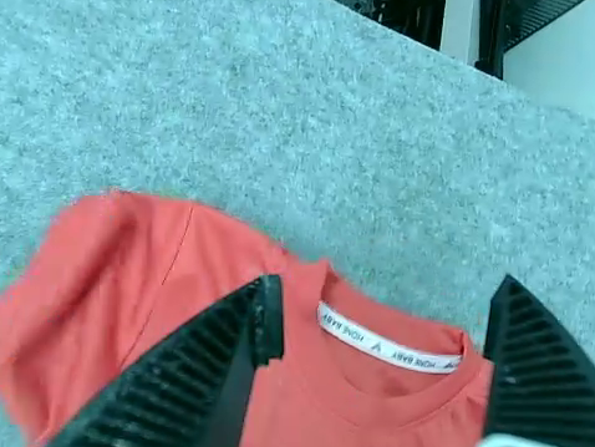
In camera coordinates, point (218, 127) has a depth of 36.3 cm.
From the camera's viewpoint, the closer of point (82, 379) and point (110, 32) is point (82, 379).
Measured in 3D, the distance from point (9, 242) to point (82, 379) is 8.9 cm.
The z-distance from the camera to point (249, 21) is 38.6 cm.
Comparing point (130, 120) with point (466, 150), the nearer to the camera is point (130, 120).
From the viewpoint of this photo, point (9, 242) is 32.0 cm away.
